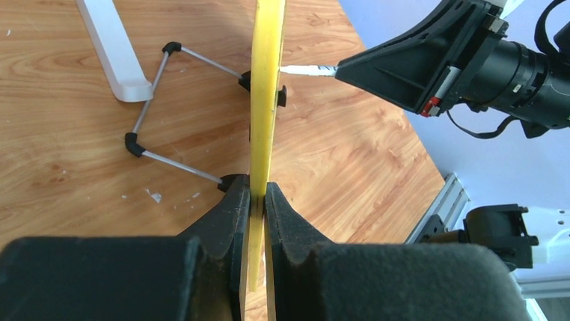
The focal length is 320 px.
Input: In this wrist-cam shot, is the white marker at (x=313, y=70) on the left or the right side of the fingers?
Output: right
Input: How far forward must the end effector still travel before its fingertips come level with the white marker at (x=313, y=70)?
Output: around 172 mm
